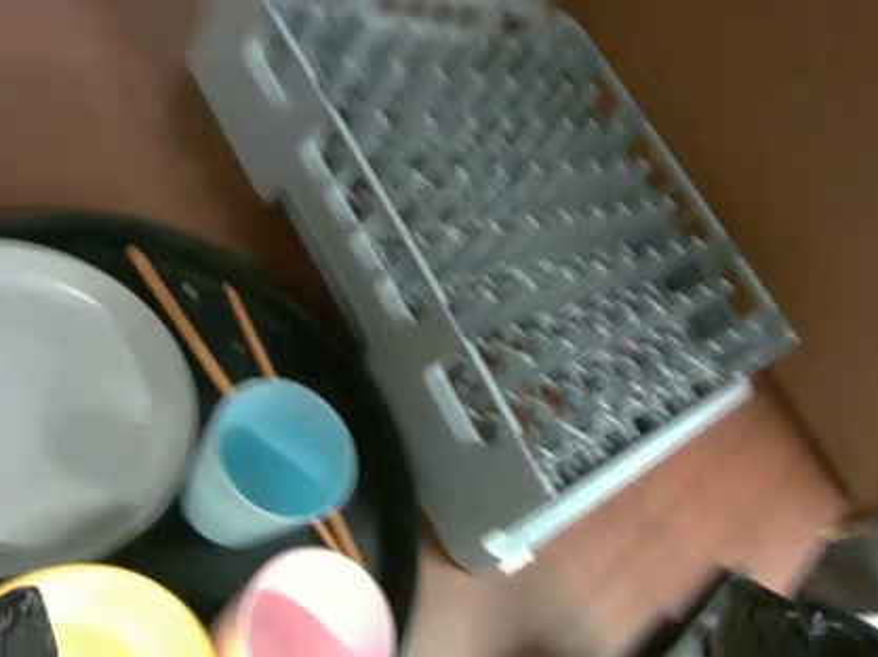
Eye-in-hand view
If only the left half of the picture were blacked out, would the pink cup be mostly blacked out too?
Yes.
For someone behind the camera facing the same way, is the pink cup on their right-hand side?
No.
